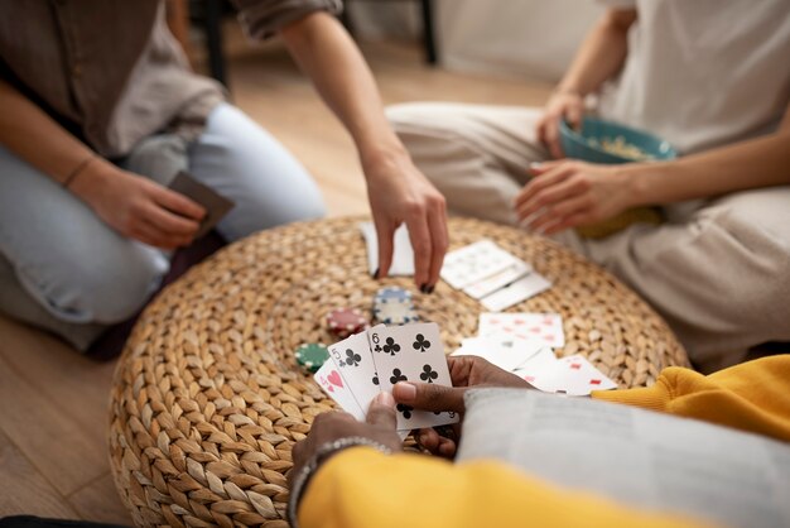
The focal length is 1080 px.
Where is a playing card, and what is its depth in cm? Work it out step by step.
Position in the image: (412, 366)
Endpoints: (398, 326), (432, 426)
Size in the image = √((432 − 398)² + (426 − 326)²) = 106 px
True size ≈ 8.5 cm
Depth = focal length × true size ÷ size in the image = 1080 × 8.5 ÷ 106 = 86.6 cm
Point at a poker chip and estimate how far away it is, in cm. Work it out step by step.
Position in the image: (395, 312)
Endpoints: (374, 310), (418, 317)
Size in the image = √((418 − 374)² + (317 − 310)²) = 45 px
True size ≈ 4.2 cm
Depth = focal length × true size ÷ size in the image = 1080 × 4.2 ÷ 45 = 100.8 cm
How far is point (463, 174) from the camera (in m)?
1.257
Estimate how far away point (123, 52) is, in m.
1.172
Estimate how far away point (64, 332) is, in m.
1.177
